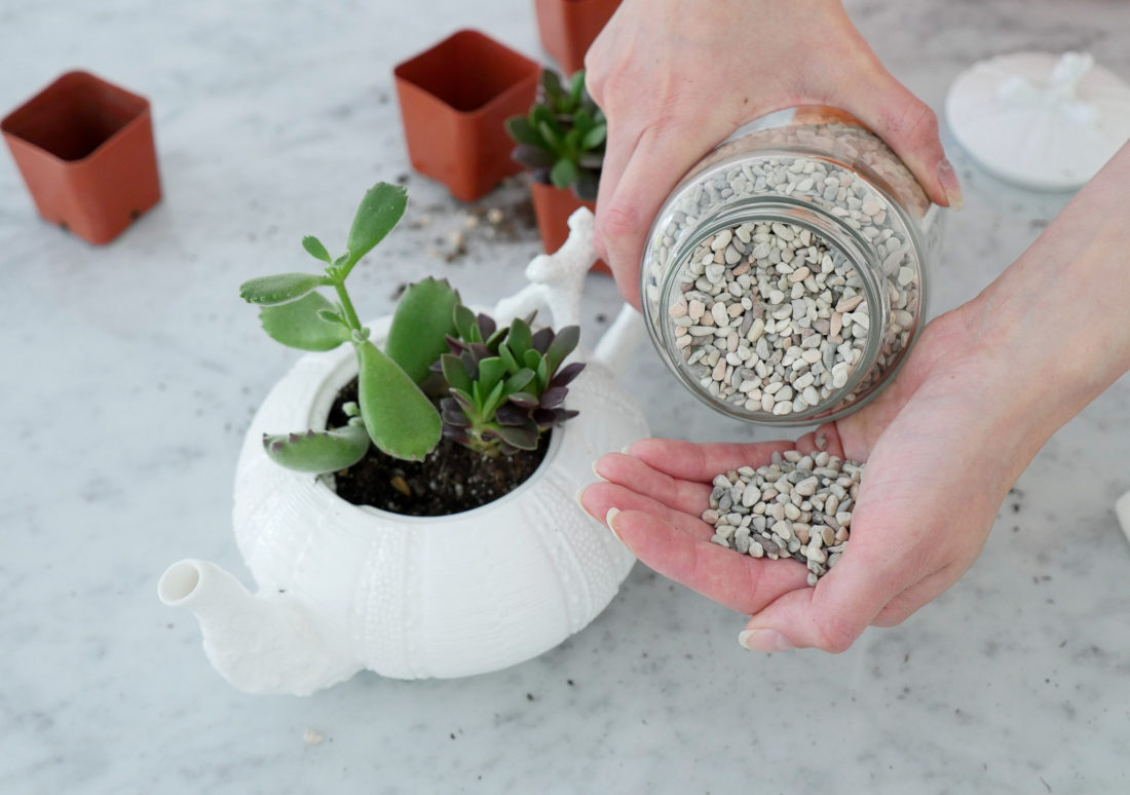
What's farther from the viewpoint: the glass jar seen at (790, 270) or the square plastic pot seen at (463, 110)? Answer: The square plastic pot
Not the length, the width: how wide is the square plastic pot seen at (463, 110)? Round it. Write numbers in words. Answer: Six centimetres
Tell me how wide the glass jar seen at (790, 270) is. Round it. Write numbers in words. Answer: Ten centimetres
